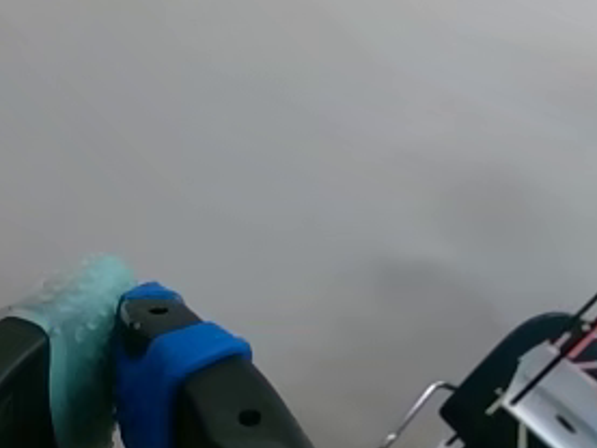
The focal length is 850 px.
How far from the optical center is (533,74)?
3.768 ft

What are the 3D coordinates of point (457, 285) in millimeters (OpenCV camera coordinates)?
(241, 96, 1330)

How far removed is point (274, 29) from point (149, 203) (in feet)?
0.997

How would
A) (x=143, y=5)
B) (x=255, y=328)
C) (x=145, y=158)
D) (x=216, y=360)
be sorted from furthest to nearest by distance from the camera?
(x=255, y=328), (x=145, y=158), (x=143, y=5), (x=216, y=360)

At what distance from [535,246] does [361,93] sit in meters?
0.375

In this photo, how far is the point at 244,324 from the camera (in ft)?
4.426

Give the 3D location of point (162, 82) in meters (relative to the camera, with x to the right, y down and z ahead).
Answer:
(-0.174, -0.179, 1.080)

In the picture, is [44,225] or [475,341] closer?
[44,225]

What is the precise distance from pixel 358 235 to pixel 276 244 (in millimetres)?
121

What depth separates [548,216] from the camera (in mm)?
1274

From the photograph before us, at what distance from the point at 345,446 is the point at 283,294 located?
13.87 inches

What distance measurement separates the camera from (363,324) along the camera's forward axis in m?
1.362

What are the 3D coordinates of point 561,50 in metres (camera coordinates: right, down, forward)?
(0.329, -0.217, 1.135)

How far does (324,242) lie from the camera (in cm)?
126.9

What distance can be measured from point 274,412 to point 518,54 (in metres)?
1.103

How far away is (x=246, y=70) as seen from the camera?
108.9cm

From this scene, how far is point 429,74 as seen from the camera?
3.712ft

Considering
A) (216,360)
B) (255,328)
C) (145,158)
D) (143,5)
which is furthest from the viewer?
(255,328)

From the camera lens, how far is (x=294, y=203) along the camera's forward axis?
1.224 meters

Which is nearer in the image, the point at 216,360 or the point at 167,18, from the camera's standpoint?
the point at 216,360

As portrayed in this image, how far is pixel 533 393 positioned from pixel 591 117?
0.420 m

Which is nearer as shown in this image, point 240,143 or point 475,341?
point 240,143

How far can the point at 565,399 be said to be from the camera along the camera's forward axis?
3.128 feet
